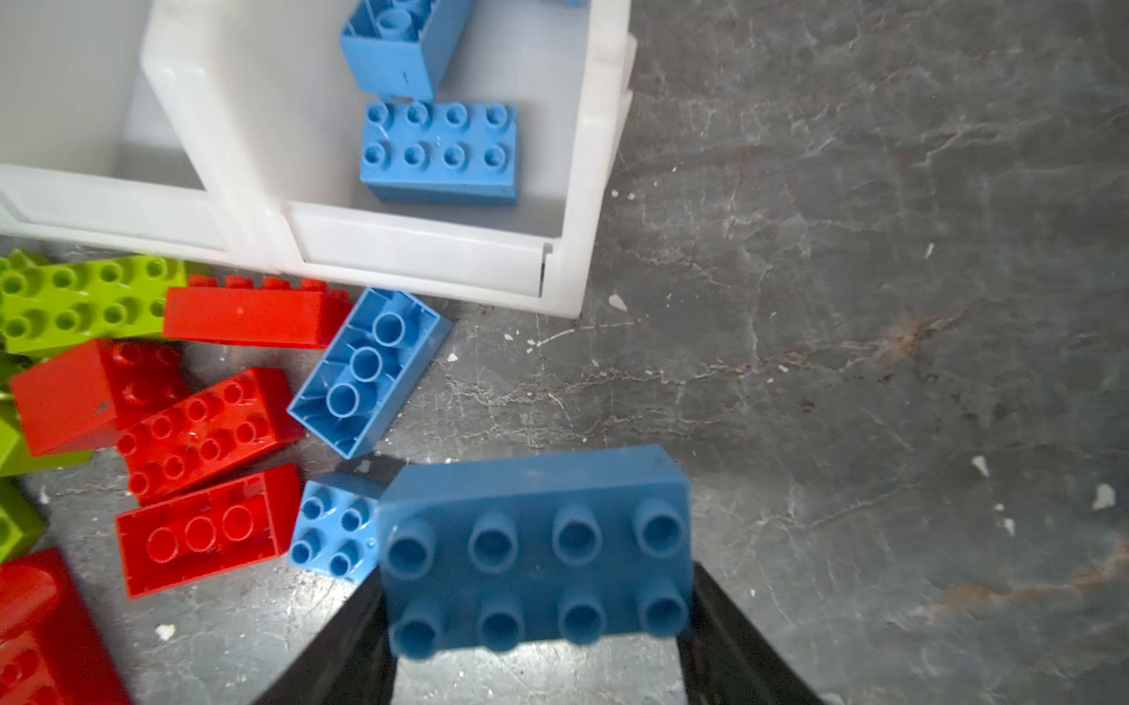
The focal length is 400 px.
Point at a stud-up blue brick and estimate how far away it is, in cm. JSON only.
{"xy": [397, 35], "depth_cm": 14.3}
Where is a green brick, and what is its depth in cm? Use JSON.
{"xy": [76, 299], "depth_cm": 15.9}
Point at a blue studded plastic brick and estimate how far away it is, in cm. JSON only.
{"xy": [531, 549], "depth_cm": 7.0}
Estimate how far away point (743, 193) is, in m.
0.175
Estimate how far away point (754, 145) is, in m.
0.177
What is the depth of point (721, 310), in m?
0.173
